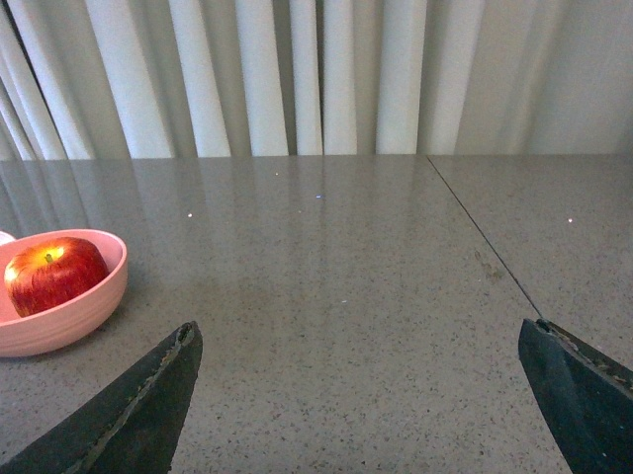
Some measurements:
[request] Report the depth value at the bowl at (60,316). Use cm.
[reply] 28.8
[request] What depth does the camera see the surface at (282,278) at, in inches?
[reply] 16.0
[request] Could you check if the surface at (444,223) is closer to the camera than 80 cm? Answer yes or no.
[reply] yes
